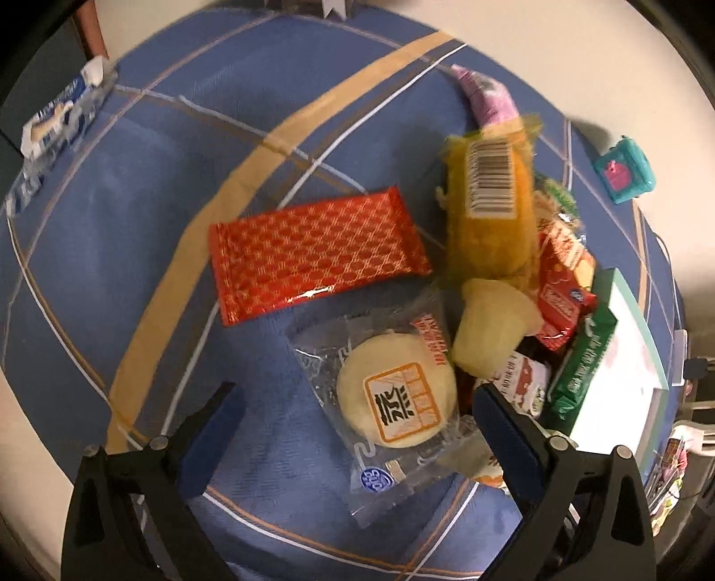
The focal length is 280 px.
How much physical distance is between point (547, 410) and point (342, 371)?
14.0 centimetres

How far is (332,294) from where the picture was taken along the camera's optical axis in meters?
0.152

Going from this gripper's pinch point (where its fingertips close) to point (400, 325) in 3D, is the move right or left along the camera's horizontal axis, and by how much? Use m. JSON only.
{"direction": "right", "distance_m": 0.021}

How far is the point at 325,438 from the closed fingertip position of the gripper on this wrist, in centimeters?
4.2

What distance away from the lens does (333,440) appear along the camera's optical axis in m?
0.140

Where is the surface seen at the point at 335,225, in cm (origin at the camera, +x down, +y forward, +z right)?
(-4.6, 15.1, -1.2)

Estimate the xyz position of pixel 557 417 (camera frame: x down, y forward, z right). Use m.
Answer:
(0.073, 0.134, 0.133)

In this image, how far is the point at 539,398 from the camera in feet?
0.461

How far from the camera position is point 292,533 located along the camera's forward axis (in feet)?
0.409

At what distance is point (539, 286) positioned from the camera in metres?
0.137

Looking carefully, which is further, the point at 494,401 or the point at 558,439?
the point at 494,401

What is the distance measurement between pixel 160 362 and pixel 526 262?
21.0 centimetres

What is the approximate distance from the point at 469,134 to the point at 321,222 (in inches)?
6.64

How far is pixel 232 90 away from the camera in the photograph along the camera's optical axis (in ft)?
0.540

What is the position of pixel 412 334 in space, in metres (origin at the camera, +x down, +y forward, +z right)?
(0.012, 0.122, 0.026)

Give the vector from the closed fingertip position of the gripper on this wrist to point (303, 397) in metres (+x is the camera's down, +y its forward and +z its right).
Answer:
(0.014, 0.011, -0.028)

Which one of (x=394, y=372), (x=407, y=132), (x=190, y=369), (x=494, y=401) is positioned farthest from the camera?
(x=407, y=132)

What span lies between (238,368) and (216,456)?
0.067 m

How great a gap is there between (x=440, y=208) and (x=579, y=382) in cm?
15.0

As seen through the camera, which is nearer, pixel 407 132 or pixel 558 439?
pixel 558 439

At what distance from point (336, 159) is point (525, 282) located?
141 millimetres

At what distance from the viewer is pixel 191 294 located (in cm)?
13.8

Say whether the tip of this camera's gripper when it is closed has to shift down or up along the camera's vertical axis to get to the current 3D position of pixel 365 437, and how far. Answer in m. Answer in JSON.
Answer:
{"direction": "down", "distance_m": 0.019}

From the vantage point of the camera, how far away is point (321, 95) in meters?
0.177

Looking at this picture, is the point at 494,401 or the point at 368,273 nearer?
the point at 494,401

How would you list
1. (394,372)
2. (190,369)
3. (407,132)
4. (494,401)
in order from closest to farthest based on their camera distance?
1. (494,401)
2. (394,372)
3. (190,369)
4. (407,132)

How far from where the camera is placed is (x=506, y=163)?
0.105m
